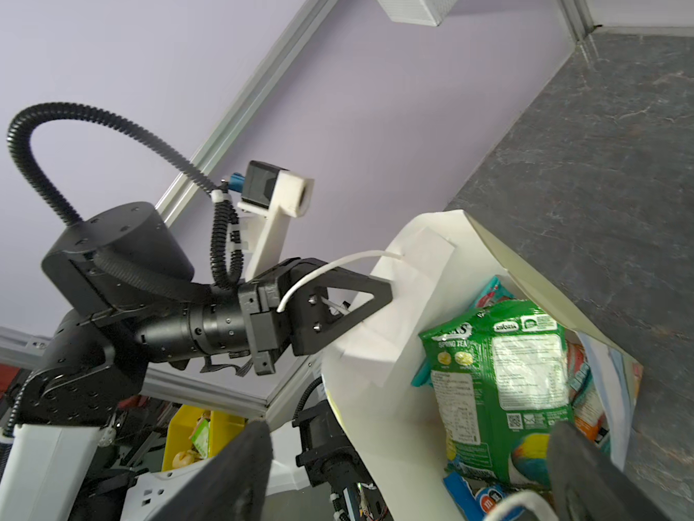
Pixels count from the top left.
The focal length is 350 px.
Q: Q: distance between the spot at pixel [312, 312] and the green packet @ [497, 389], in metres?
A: ~0.173 metres
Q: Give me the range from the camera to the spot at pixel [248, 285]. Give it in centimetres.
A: ~27.6 centimetres
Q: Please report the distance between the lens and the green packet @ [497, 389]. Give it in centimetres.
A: ~29.5 centimetres
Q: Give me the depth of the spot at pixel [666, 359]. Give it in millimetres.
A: ~313 millimetres
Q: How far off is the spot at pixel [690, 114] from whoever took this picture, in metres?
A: ~0.381 metres
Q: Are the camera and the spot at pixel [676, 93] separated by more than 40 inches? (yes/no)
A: no
